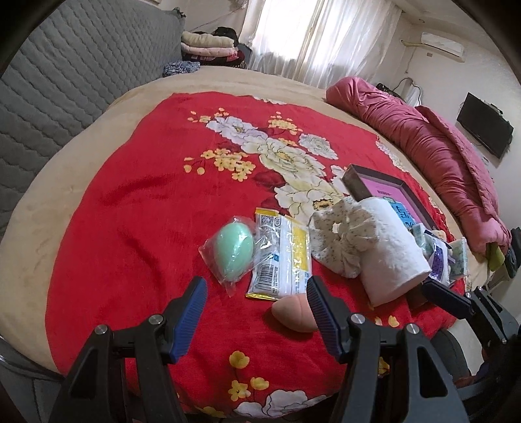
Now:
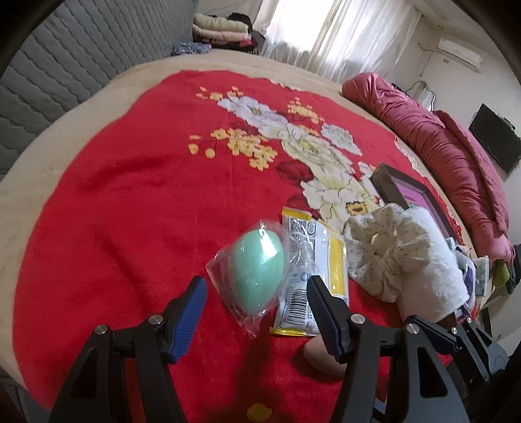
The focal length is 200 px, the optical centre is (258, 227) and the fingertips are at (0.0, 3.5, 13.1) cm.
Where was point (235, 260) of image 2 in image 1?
[217, 244]
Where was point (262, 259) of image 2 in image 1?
[235, 242]
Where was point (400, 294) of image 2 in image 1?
[361, 270]
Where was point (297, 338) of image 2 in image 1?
[266, 301]
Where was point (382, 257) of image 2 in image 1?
[339, 240]
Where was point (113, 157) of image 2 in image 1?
[124, 177]
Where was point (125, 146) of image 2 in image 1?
[133, 168]
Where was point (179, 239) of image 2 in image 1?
[180, 234]
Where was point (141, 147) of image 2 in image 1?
[147, 169]
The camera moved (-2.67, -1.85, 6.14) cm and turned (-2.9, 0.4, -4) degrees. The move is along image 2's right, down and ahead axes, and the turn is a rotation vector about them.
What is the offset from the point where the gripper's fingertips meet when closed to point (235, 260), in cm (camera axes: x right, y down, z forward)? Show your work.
Same point in image 1: (217, 244)
Lens distortion: small
Corrected for the turn = (217, 244) rotated by (2.9, -0.4, 4) degrees = (215, 231)
Shift in y = 231 - 260 = -29 px
Pixels from centre = 231 - 227 = 4 px
Depth = (focal length · move down - pixels from centre · move ahead) / shift = (200 · (-1.85) - 4 · 6.14) / (-29) = (-370 - 24.56) / (-29) = -394.56 / (-29) = 13.6 cm
Right of the camera = (x - centre x) · depth / focal length = (235 - 258) · 13.6 / 200 = -1.6 cm
Down from the camera = (y - centre y) · depth / focal length = (260 - 227) · 13.6 / 200 = 2.2 cm
From the fingertips = (right, down, depth) - fingertips = (-1.6, 2.2, 13.6) - (0.0, 3.5, 13.1) = (-1.6, -1.3, 0.5) cm
Between the fingers? maybe
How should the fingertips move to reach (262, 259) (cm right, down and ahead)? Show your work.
Same point in image 1: (235, 242)
Lens distortion: small
Corrected for the turn = (235, 242) rotated by (2.9, -0.4, 4) degrees = (233, 230)
Shift in x = 233 - 262 = -29 px
Pixels from centre = 233 - 258 = -25 px
Depth = (focal length · move right - pixels from centre · move ahead) / shift = (200 · (-2.67) - (-25) · 6.14) / (-29) = (-534 - (-153.5)) / (-29) = -380.5 / (-29) = 13.1 cm
Right of the camera = (x - centre x) · depth / focal length = (262 - 258) · 13.1 / 200 = 0.3 cm
Down from the camera = (y - centre y) · depth / focal length = (259 - 227) · 13.1 / 200 = 2.1 cm
From the fingertips = (right, down, depth) - fingertips = (0.3, 2.1, 13.1) - (0.0, 3.5, 13.1) = (0.3, -1.4, 0.0) cm
Between the fingers? maybe
